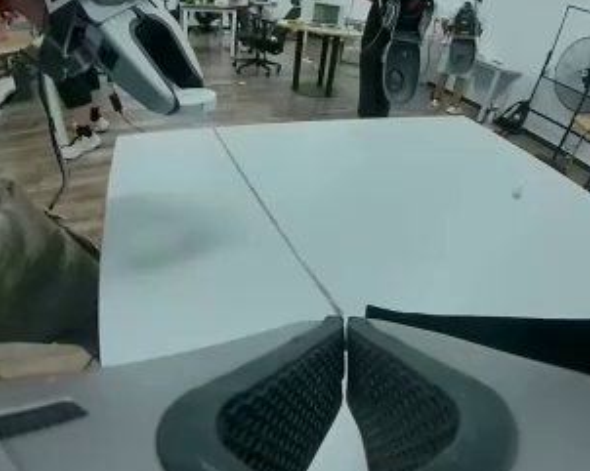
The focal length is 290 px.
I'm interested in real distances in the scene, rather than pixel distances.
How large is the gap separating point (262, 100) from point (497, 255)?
2912 millimetres

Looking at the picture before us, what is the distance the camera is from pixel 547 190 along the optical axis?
1.778 feet

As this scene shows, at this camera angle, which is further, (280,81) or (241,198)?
(280,81)

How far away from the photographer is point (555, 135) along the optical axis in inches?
102.99

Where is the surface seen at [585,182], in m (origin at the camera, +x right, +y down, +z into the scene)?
(3.030, -0.419, 2.200)

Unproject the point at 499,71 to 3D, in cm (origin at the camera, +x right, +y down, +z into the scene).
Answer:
(253.2, -199.2, 276.5)

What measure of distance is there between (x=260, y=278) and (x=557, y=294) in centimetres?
40.5

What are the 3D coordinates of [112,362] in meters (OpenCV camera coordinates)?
(-0.162, 0.116, 0.247)

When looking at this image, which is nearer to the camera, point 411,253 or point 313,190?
point 411,253

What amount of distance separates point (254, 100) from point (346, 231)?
2.817 metres

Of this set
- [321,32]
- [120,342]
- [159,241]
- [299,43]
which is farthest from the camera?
[299,43]

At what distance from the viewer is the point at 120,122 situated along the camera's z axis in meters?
2.293

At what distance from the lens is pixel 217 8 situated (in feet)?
11.956

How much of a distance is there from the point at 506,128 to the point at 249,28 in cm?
383.8

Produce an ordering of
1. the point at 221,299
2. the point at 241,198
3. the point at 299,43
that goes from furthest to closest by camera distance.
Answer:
the point at 299,43 > the point at 241,198 > the point at 221,299

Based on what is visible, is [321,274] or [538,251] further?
[538,251]

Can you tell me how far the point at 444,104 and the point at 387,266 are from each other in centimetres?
403.9

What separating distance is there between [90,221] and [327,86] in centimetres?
281.6

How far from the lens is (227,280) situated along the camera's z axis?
1.074 ft

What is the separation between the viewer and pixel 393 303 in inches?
12.58

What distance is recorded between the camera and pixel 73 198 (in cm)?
157.7

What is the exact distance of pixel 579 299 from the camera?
0.318 metres

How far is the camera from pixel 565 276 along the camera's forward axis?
351mm
